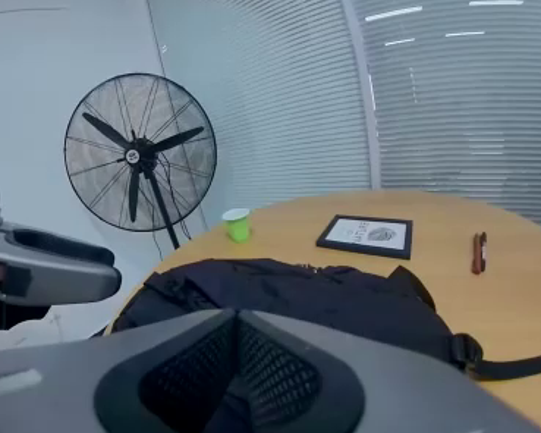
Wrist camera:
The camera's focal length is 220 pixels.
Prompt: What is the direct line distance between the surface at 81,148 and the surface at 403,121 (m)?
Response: 1.39

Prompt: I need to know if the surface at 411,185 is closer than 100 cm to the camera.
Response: yes

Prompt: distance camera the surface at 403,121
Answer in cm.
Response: 71

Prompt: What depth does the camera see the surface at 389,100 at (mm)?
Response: 706

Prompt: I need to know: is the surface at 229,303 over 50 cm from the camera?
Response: no

